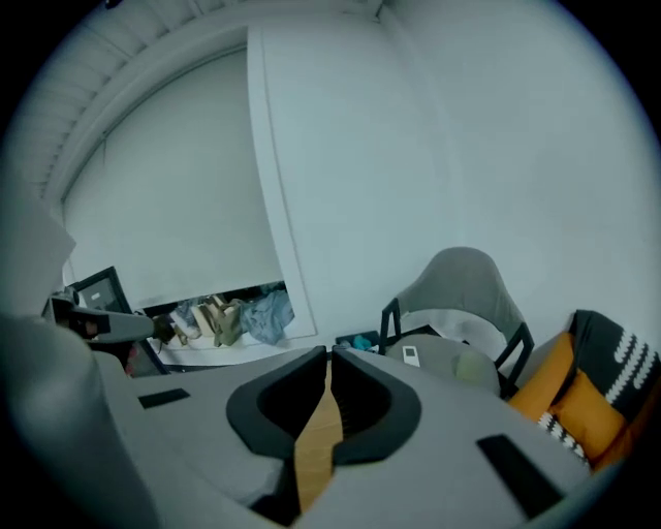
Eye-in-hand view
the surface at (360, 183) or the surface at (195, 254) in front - the surface at (360, 183)
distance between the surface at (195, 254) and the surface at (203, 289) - 270 mm
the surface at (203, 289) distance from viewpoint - 987 mm
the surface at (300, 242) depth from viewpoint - 820 mm
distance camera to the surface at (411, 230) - 878 mm
